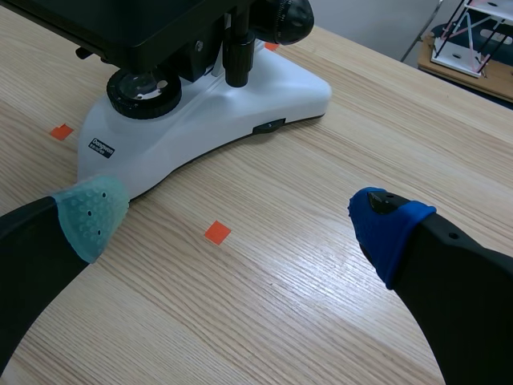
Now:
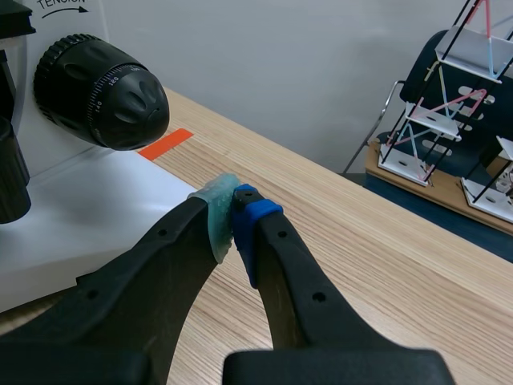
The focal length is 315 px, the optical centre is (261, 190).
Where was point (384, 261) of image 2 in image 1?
[437, 121]
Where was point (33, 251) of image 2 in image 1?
[240, 107]
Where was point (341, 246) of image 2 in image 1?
[406, 112]
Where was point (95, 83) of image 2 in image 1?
[281, 3]
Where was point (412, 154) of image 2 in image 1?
[467, 46]
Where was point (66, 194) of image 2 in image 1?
hidden
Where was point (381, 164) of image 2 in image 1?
[435, 58]
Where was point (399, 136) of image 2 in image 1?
[455, 27]
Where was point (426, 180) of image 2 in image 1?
[479, 72]
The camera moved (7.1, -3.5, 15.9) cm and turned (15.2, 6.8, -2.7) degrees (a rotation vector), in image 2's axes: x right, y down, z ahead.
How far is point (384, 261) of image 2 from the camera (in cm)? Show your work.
Same point in image 1: (437, 121)
Lens distortion: small
Without the rotation = (437, 121) rotated by (-15.2, -6.8, 2.7) degrees = (389, 214)
Shift in y = 214 - 261 = -47 px
Pixels from centre = 214 - 190 = 24 px
Depth = (focal length * move down - pixels from centre * move ahead) / shift = (315 * (-3.5) - 24 * 15.9) / (-47) = (-1102.5 - 381.6) / (-47) = -1484.1 / (-47) = 31.6 cm
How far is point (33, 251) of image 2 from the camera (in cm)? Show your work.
Same point in image 1: (240, 107)
Lens distortion: small
Without the rotation = (240, 107) rotated by (-15.2, -6.8, 2.7) degrees = (205, 190)
Shift in x = 205 - 33 = 172 px
Pixels from centre = 205 - 261 = -56 px
Depth = (focal length * move right - pixels from centre * move ahead) / shift = (315 * 7.1 - (-56) * 15.9) / 172 = (2236.5 - (-890.4)) / 172 = 3126.9 / 172 = 18.2 cm
